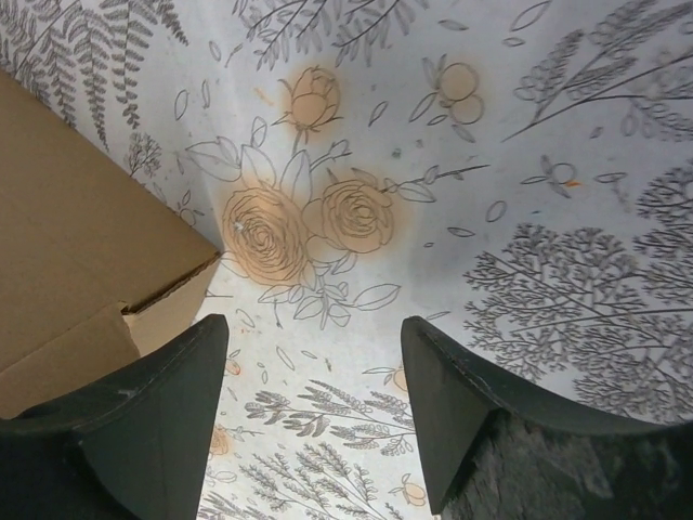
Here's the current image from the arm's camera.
Operator: Which object has the greater depth, the spot at (x=23, y=69) or the spot at (x=14, y=200)? Answer in a sentence.
Robot: When the spot at (x=23, y=69) and the spot at (x=14, y=200) are compared by camera distance, the farther is the spot at (x=23, y=69).
Operator: In this picture, how far from the camera is the spot at (x=36, y=118)? Answer in a sentence.
Robot: From where the picture was taken, the spot at (x=36, y=118) is about 0.189 m away.
Operator: Which would the camera see as farther away: the spot at (x=110, y=109) or the spot at (x=485, y=132)? Answer in a sentence.
Robot: Of the spot at (x=110, y=109) and the spot at (x=485, y=132), the more remote from the camera is the spot at (x=110, y=109).
Operator: Calculate the distance from the spot at (x=485, y=132) to the spot at (x=386, y=323). Answer in a sentence.
Robot: The segment joining the spot at (x=485, y=132) and the spot at (x=386, y=323) has a length of 0.075 m.
